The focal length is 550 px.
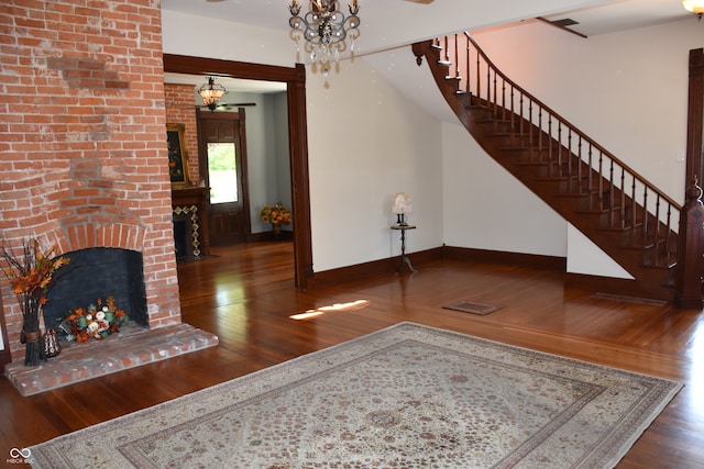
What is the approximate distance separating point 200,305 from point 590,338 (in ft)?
13.5

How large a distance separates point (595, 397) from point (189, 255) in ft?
24.8

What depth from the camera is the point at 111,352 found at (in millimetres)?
4570

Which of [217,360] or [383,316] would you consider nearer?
[217,360]

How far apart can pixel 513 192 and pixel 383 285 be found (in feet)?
8.55

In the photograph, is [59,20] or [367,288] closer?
[59,20]

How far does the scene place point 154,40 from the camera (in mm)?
5035

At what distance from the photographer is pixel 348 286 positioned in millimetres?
7180

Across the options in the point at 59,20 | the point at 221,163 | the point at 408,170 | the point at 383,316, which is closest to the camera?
the point at 59,20

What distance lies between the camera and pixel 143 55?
16.3 ft

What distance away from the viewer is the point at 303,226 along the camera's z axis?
7.00 m

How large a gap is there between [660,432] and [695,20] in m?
5.25

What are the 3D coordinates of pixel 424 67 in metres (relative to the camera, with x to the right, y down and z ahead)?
(0.92, -2.13, 7.05)

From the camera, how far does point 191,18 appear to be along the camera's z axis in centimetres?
564

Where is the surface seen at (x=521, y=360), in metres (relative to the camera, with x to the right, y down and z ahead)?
(1.31, 0.98, 4.27)

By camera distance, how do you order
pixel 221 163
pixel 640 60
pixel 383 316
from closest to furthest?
pixel 383 316
pixel 640 60
pixel 221 163

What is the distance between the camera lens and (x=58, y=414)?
3625 mm

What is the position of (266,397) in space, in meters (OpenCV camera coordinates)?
(-0.58, 1.11, 3.77)

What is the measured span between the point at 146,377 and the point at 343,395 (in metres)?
1.59

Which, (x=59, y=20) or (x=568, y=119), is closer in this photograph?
(x=59, y=20)

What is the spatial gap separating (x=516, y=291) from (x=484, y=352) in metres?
2.28

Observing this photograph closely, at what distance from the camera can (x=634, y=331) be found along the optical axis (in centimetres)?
491

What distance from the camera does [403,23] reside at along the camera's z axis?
5.82 m
